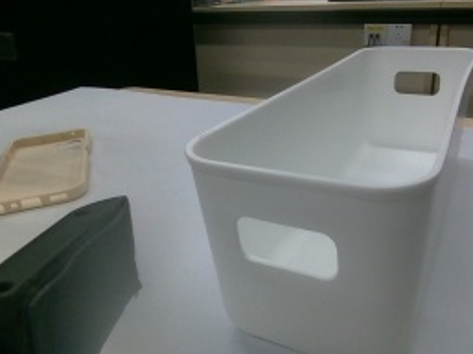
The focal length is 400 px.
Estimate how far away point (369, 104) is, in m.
0.376
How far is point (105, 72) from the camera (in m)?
1.593
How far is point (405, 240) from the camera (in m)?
0.130
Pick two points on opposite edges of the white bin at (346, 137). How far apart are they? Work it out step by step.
Physical size ≈ 9.0 cm
Edge pixels: (187, 154), (430, 214)
Size in the image = √((430 - 187)² + (214 - 154)²) = 250 px
